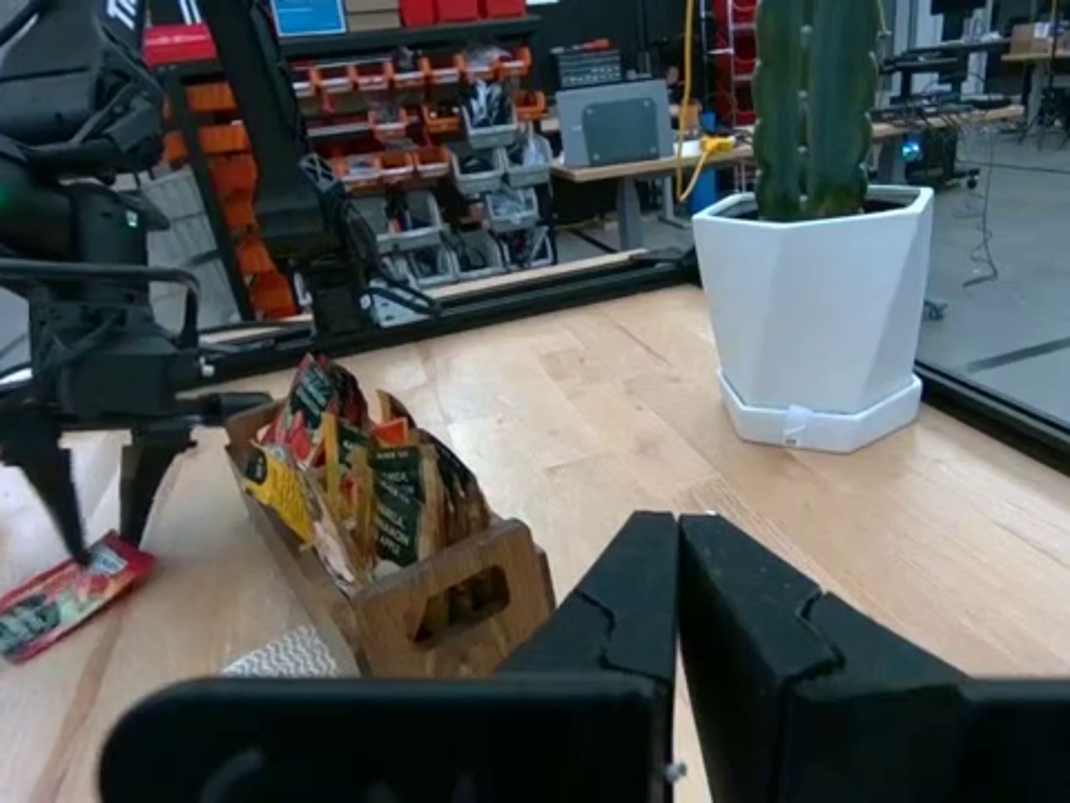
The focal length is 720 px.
Would tapping the white pot at (x=814, y=286) from the left move it closer to the middle of the image?
Options: yes | no
=> no
Scanning the photo from its left edge to its right, does the centre come after or before the white pot at (x=814, y=286)?
Options: before | after
=> before
